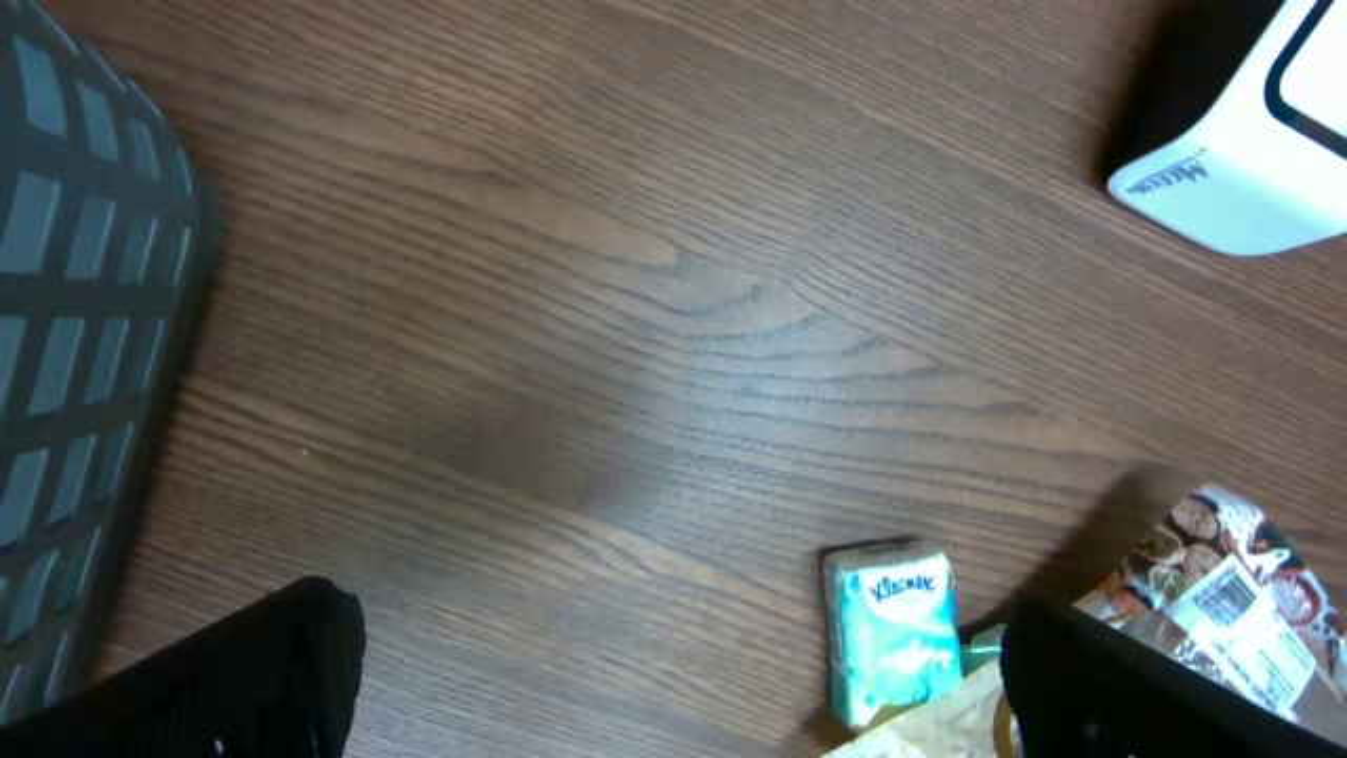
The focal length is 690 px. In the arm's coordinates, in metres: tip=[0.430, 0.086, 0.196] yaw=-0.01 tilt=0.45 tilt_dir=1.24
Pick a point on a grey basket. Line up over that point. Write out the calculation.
Grey basket: pixel (110, 222)
Where the gripper would land: (601, 445)
Error right in the picture: about -0.138 m
Error up in the picture: about 0.073 m
Picture right, in the arm's axes = (cos(yaw), sin(yaw)) = (cos(-0.01), sin(-0.01)) = (1.000, -0.010)
Picture up, in the arm's axes = (-sin(yaw), cos(yaw)) = (0.010, 1.000)
Move = error right * picture right + error up * picture up = -0.138 * (1.000, -0.010) + 0.073 * (0.010, 1.000) = (-0.137, 0.074) m
New position = tip + move = (0.430, 0.086) + (-0.137, 0.074) = (0.293, 0.160) m
Distance to move = sqrt((-0.137)^2 + 0.074^2) = 0.156 m
Lined up to begin with (within 0.02 m)? 0.156 >= 0.02, so no
